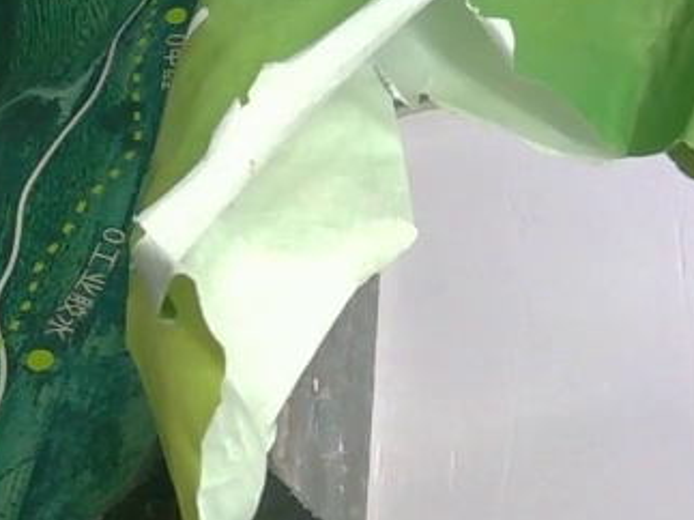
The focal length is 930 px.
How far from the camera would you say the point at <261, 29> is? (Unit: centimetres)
11.9 cm
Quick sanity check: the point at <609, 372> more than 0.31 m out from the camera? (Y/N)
Y
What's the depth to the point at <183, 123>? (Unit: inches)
4.2 in
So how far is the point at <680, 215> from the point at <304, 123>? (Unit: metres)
0.550 m
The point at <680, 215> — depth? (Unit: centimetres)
62.7 cm
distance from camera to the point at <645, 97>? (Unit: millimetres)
144 mm
